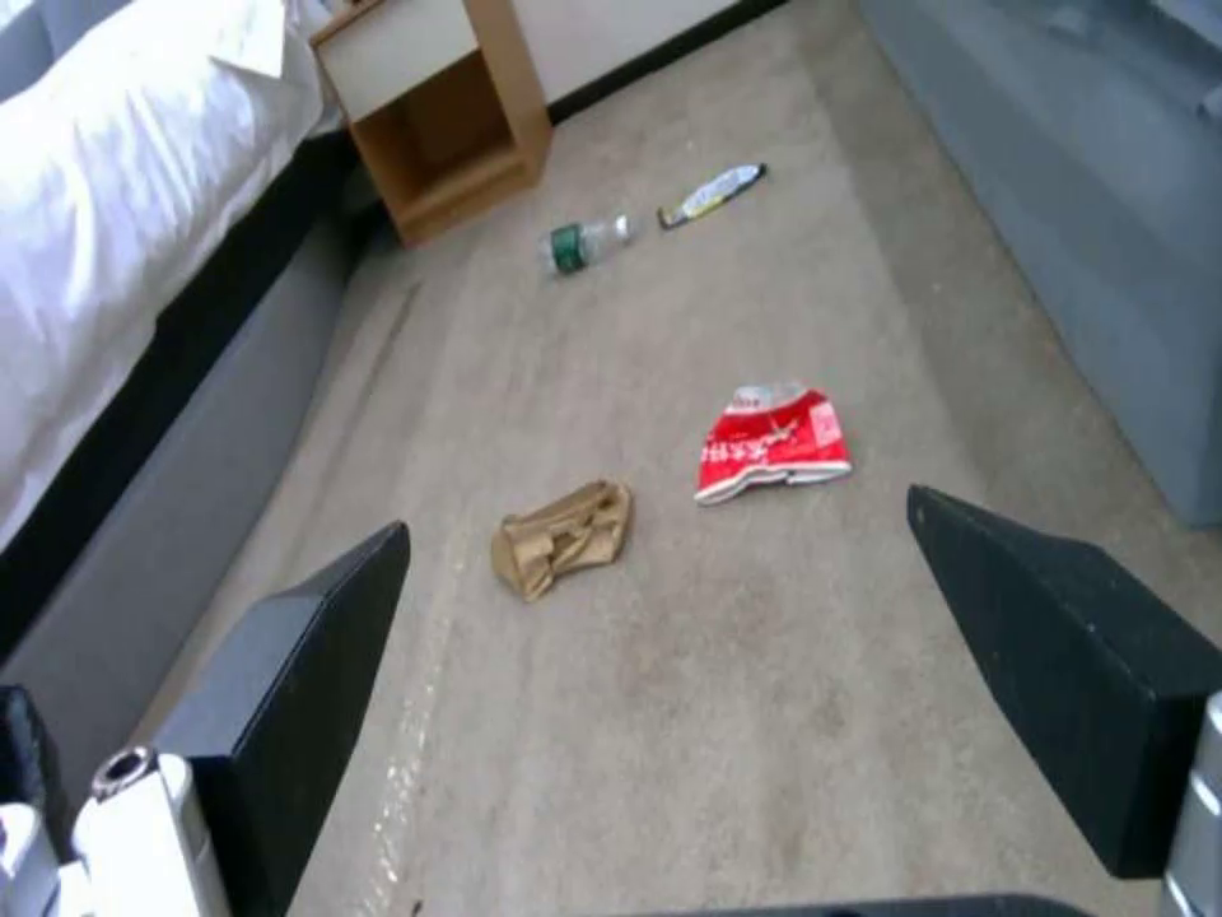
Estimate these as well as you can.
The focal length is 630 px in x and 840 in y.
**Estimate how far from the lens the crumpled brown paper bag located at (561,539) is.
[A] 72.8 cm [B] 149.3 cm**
A

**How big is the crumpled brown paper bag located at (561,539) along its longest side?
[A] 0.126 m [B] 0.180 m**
B

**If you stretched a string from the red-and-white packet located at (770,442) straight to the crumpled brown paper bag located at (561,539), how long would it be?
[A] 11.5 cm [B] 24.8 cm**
B

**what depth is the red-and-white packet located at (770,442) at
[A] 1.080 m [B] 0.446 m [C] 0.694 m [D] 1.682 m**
C

